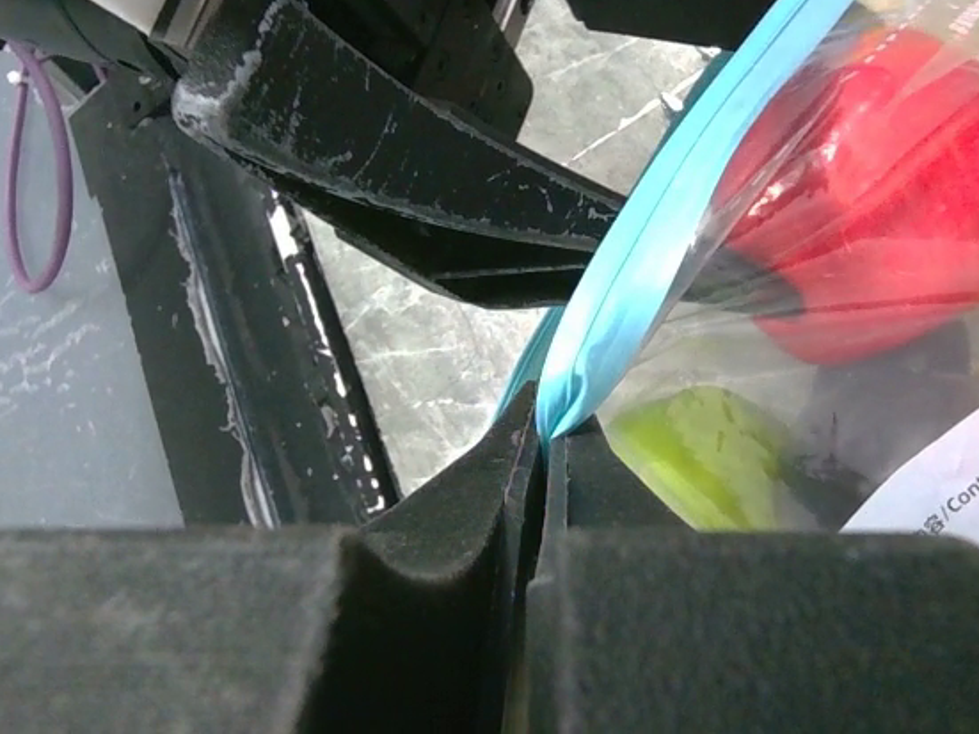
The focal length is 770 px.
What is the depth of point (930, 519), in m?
0.142
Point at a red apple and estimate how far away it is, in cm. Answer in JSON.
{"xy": [899, 223], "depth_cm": 15.7}
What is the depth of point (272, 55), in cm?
10.3
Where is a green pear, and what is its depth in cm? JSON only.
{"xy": [722, 466], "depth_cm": 15.4}
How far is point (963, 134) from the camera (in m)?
0.156
